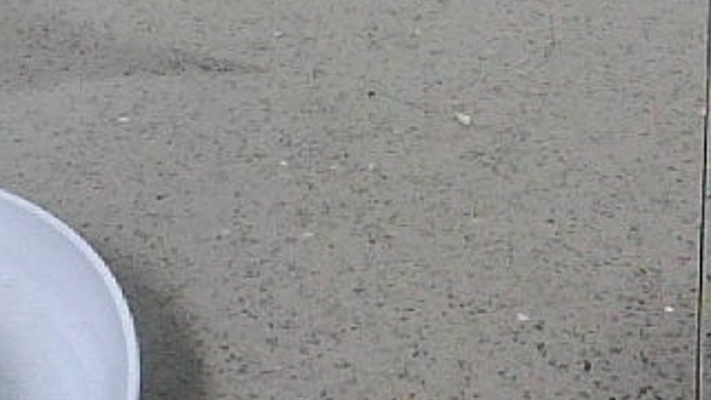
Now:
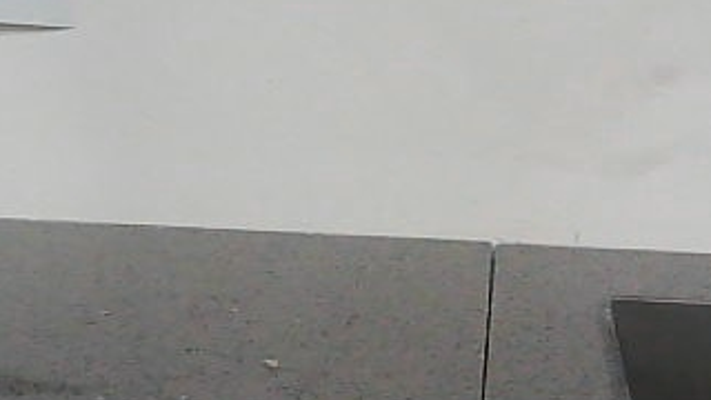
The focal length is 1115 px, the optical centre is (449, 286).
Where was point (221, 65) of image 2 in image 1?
out of view
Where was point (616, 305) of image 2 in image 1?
out of view
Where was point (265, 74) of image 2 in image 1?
out of view
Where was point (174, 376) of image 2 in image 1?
[359, 133]
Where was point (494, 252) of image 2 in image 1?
out of view
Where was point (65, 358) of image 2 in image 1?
[242, 102]
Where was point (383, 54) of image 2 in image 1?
out of view
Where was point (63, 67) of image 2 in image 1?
out of view
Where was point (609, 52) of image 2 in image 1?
out of view
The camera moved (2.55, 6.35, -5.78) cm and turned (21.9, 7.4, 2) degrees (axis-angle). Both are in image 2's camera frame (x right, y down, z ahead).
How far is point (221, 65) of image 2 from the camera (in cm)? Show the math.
Same point in image 1: out of view, so can't triangulate
Estimated depth ≈ 59.6 cm
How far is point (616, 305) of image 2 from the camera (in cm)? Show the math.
Same point in image 1: out of view, so can't triangulate
Estimated depth ≈ 53.4 cm
